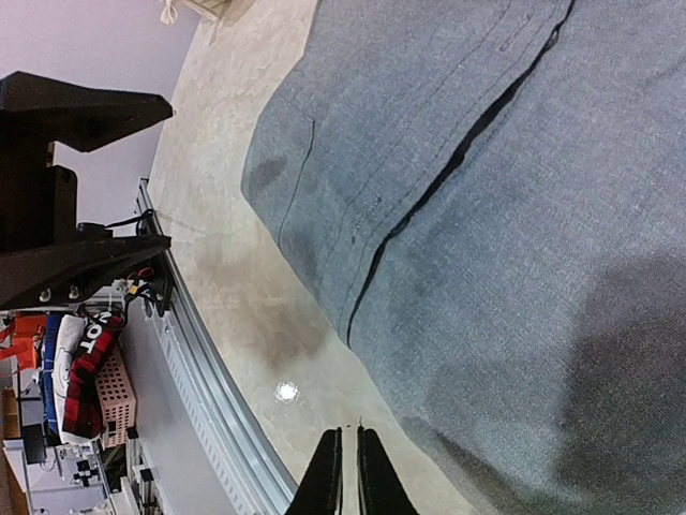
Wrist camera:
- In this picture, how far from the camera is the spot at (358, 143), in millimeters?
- Around 141 mm.
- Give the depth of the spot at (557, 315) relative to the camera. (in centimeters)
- Around 8 cm.
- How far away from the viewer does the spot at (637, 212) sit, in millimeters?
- Around 68 mm.
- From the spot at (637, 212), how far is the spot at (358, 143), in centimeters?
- Around 10 cm.
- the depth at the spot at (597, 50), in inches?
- Around 3 in.
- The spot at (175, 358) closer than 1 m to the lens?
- Yes.
